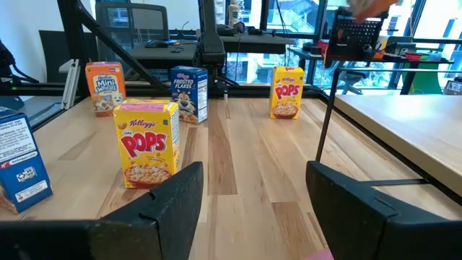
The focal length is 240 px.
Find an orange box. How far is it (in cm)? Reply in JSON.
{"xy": [103, 72], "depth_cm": 53.2}
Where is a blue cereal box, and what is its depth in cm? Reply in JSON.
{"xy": [24, 180], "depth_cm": 28.6}
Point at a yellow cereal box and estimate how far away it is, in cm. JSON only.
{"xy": [145, 118], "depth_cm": 29.6}
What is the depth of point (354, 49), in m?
2.26
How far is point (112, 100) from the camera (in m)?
0.57
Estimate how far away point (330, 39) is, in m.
2.23
